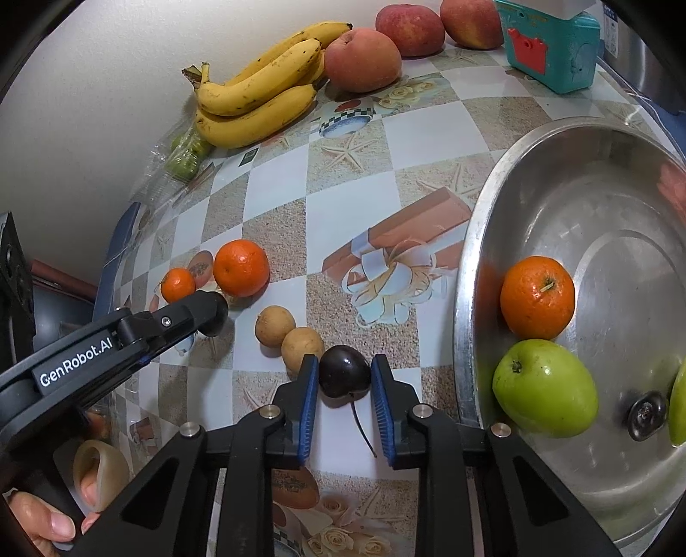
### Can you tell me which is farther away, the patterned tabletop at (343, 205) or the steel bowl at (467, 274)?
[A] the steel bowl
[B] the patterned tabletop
B

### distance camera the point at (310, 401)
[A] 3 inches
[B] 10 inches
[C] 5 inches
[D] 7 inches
A

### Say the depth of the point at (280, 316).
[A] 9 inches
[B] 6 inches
B

